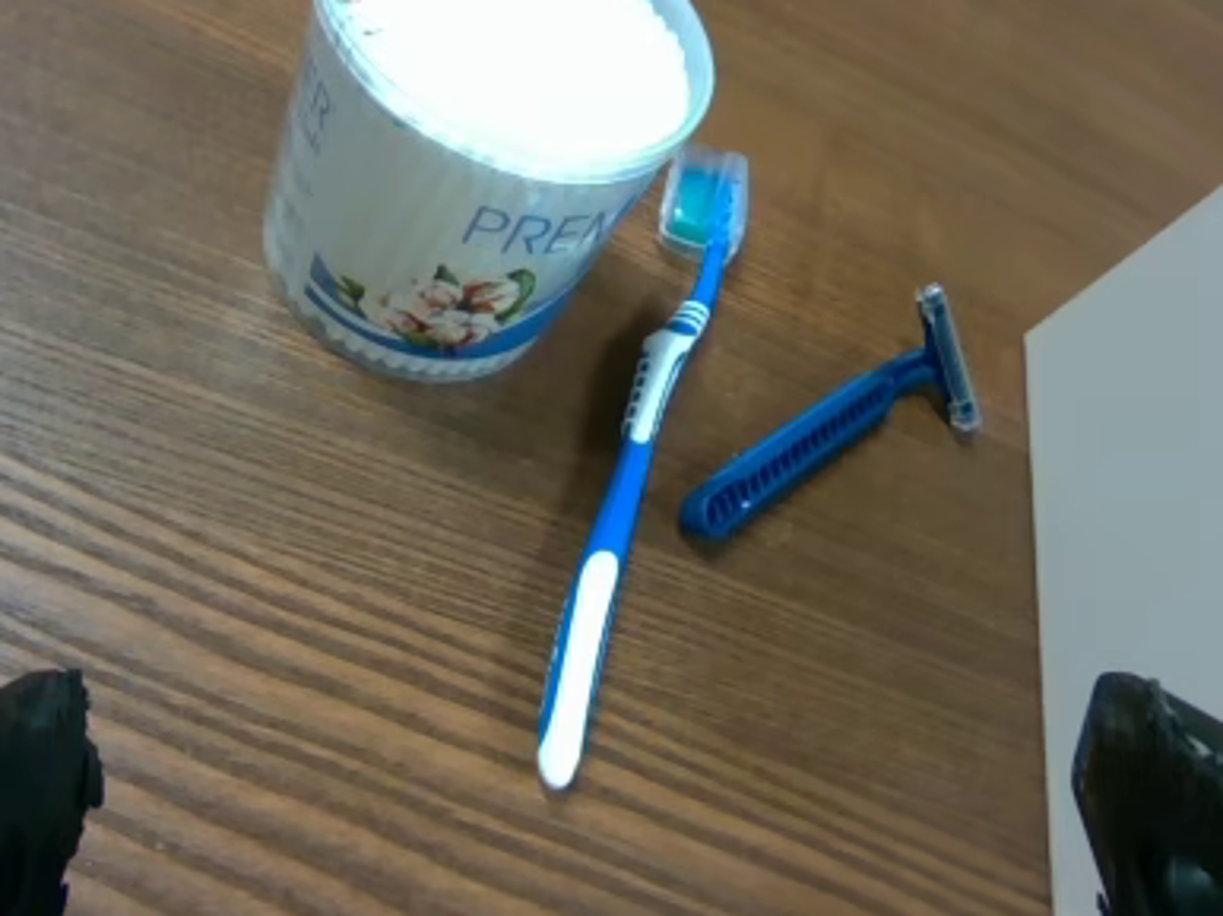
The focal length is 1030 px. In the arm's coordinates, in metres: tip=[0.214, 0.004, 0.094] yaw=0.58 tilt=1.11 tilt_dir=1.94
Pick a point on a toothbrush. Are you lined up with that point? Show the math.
Toothbrush: at (704, 185)
Going straight down, the gripper lands at: (338, 883)
Error right in the image: about 0.076 m
Error up in the image: about 0.188 m
Image right, in the arm's axes = (cos(yaw), sin(yaw)) = (cos(0.58), sin(0.58)) = (0.836, 0.548)
Image up, in the arm's axes = (-sin(yaw), cos(yaw)) = (-0.548, 0.836)
Move = error right * image right + error up * image up = 0.076 * (0.836, 0.548) + 0.188 * (-0.548, 0.836) = (-0.039, 0.199) m
Target = tip + move = (0.214, 0.004) + (-0.039, 0.199) = (0.175, 0.203) m
Length of the move = sqrt((-0.039)^2 + 0.199^2) = 0.203 m
Lined up (within 0.02 m)? 0.203 >= 0.02, so no
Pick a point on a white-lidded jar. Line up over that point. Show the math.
White-lidded jar: at (445, 213)
Going straight down, the gripper lands at: (338, 883)
Error right in the image: about -0.007 m, ignoring height (the point only appears right of the landing spot because of the viewpoint)
Error up in the image: about 0.105 m
Image right, in the arm's axes = (cos(yaw), sin(yaw)) = (cos(0.58), sin(0.58)) = (0.836, 0.548)
Image up, in the arm's axes = (-sin(yaw), cos(yaw)) = (-0.548, 0.836)
Move = error right * image right + error up * image up = -0.007 * (0.836, 0.548) + 0.105 * (-0.548, 0.836) = (-0.063, 0.084) m
Target = tip + move = (0.214, 0.004) + (-0.063, 0.084) = (0.151, 0.088) m
Length of the move = sqrt((-0.063)^2 + 0.084^2) = 0.105 m
Already lined up (within 0.02 m)? 0.105 >= 0.02, so no
